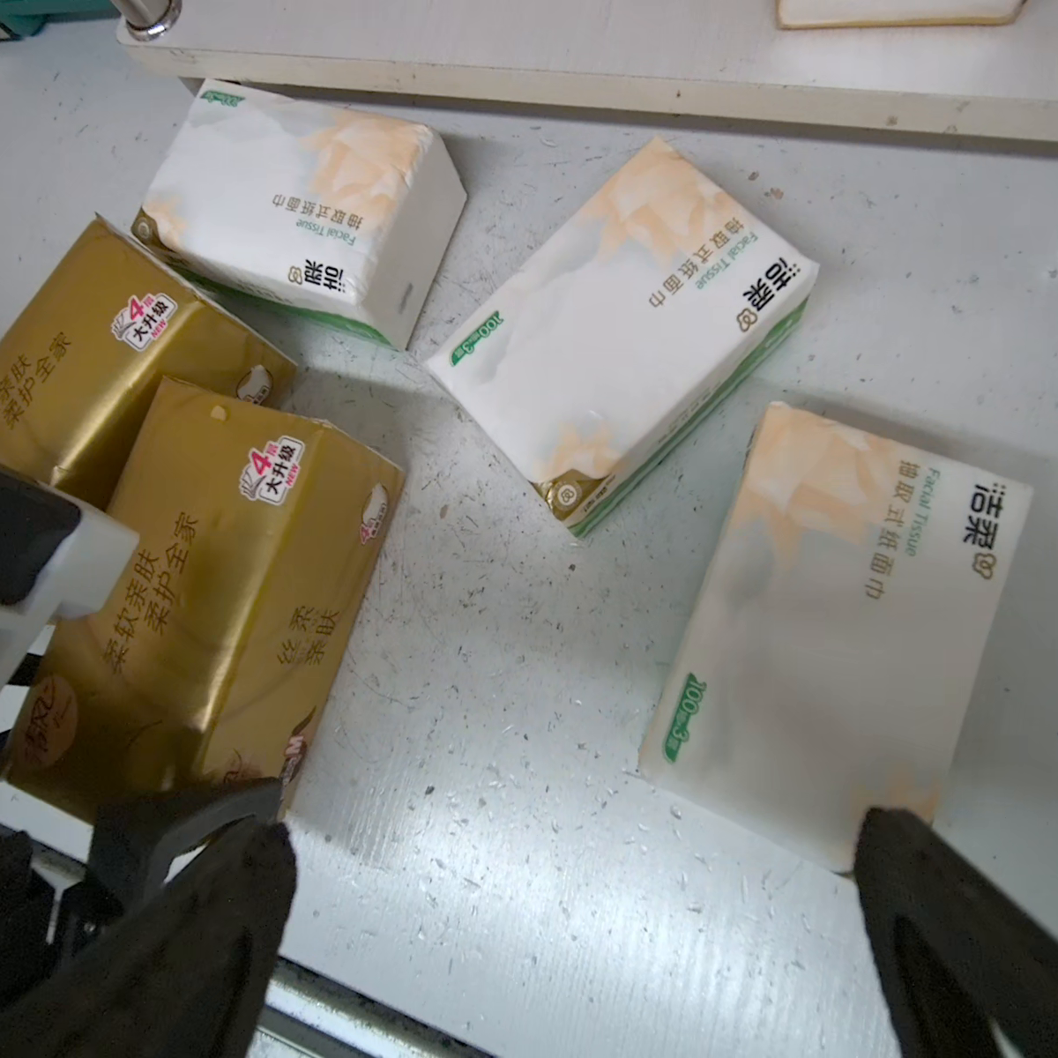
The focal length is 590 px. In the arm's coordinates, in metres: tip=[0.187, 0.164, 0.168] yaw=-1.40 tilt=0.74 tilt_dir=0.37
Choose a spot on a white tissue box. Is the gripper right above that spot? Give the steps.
White tissue box: at (304, 204)
Going straight down, the gripper lands at: (632, 751)
Offset right in the picture ≈ -0.144 m
Offset up in the picture ≈ 0.225 m
Picture right, in the arm's axes = (cos(yaw), sin(yaw)) = (cos(-1.40), sin(-1.40)) = (0.170, -0.985)
Picture up, in the arm's axes = (-sin(yaw), cos(yaw)) = (0.985, 0.170)
Move = offset right × picture right + offset up × picture up = -0.144 × (0.170, -0.985) + 0.225 × (0.985, 0.170) = (0.197, 0.180) m
Goal = tip + move = (0.187, 0.164) + (0.197, 0.180) = (0.384, 0.344) m
Length of the move = √(0.197² + 0.180²) = 0.267 m
Lined up (within 0.02 m)? 0.267 ≥ 0.02, so no
